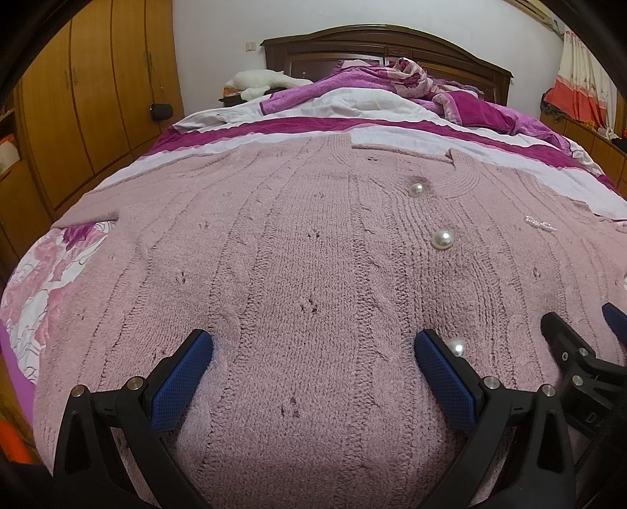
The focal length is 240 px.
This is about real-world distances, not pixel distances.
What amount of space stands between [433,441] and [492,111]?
0.87 meters

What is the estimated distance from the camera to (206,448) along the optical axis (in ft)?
0.20

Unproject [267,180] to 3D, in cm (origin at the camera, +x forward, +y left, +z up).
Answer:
(20.8, 4.2, 7.5)

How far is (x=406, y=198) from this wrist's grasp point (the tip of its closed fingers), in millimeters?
118

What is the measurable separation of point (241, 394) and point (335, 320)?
4.9cm

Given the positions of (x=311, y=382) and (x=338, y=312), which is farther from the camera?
(x=338, y=312)

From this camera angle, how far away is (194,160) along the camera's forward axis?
0.30 metres

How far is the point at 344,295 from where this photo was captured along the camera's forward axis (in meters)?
0.11

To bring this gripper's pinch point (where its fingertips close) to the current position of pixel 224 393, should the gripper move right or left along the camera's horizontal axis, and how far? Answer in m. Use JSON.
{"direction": "left", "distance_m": 0.034}

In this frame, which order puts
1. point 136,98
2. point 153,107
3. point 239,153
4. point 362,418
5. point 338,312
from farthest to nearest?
point 153,107 → point 136,98 → point 239,153 → point 338,312 → point 362,418

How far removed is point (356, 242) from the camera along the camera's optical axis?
0.445 ft

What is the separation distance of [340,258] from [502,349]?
0.318 ft

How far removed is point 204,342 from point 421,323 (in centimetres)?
9.2

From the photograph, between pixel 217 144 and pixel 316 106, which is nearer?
pixel 217 144

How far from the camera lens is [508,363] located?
2.97 inches

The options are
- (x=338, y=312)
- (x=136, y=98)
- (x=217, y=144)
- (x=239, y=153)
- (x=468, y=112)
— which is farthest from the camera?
(x=136, y=98)

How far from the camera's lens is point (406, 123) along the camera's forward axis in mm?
422

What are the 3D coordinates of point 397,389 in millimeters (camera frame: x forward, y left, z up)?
(77, -31, -47)

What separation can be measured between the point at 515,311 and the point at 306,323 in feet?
0.36

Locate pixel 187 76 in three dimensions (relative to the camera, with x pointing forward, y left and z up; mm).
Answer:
(1526, 1189, 1763)

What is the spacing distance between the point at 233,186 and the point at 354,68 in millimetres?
667

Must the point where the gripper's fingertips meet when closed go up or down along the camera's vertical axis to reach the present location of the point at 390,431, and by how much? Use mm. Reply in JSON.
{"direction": "down", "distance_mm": 25}

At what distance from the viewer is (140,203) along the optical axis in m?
0.21

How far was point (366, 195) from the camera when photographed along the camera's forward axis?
6.99 inches

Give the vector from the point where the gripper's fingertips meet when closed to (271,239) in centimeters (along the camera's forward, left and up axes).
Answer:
(1.1, 2.4, 4.8)

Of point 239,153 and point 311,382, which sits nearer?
point 311,382

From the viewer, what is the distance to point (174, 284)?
0.12 metres
